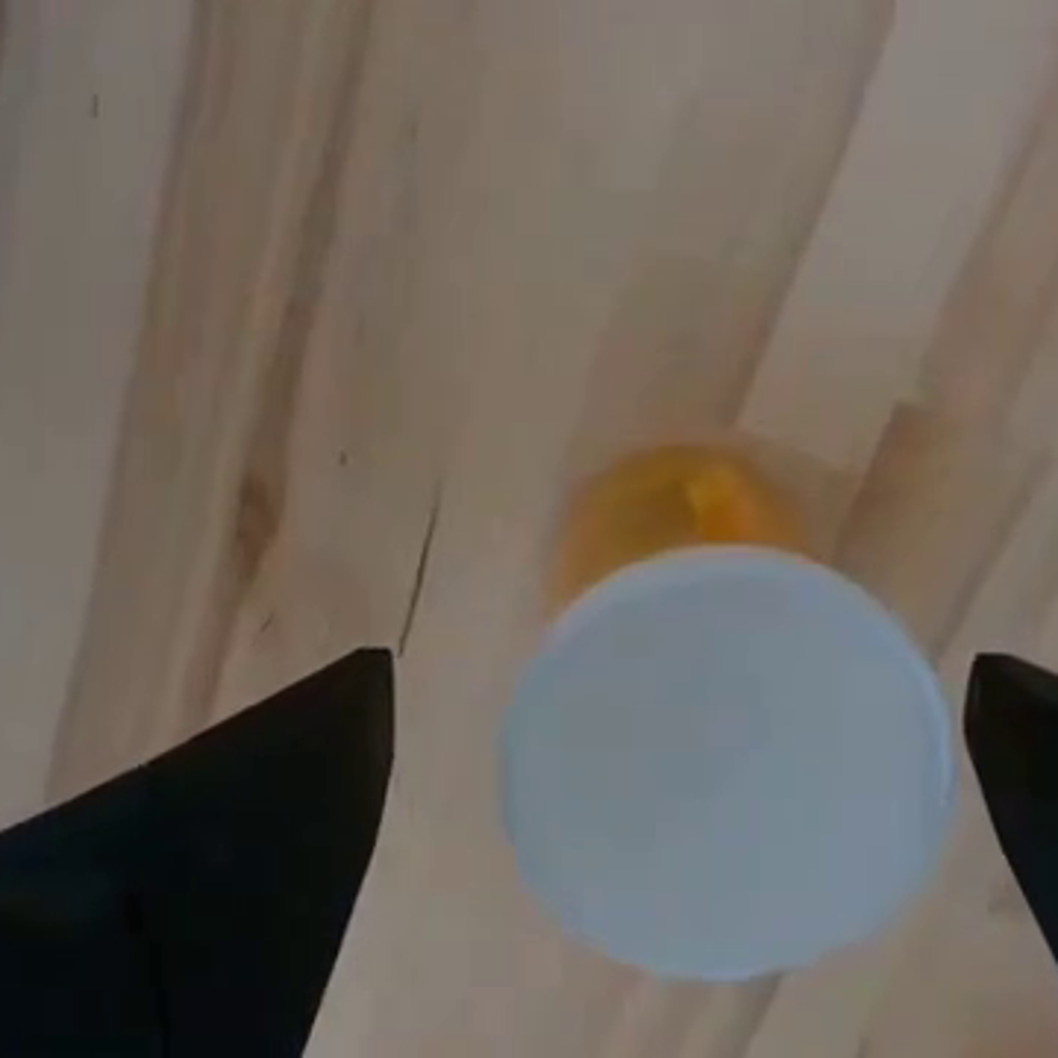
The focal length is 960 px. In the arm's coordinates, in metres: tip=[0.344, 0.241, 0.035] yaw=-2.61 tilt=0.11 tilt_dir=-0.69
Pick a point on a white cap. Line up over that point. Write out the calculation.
White cap: pixel (730, 745)
Where the gripper would land: (702, 703)
Offset right in the picture ≈ 0.001 m
Offset up in the picture ≈ 0.006 m (as if seen from straight overhead; perspective puts the point's pixel below the landing spot)
Picture right, in the arm's axes = (cos(yaw), sin(yaw)) = (cos(-2.61), sin(-2.61)) = (-0.862, -0.507)
Picture up, in the arm's axes = (-sin(yaw), cos(yaw)) = (0.507, -0.862)
Move = offset right · picture right + offset up · picture up = 0.001 · (-0.862, -0.507) + 0.006 · (0.507, -0.862) = (0.002, -0.006) m
Target = tip + move = (0.344, 0.241) + (0.002, -0.006) = (0.346, 0.235) m
Length of the move = √(0.002² + (-0.006)²) = 0.006 m
Lined up before the move (within 0.02 m)? 0.006 < 0.02, so yes
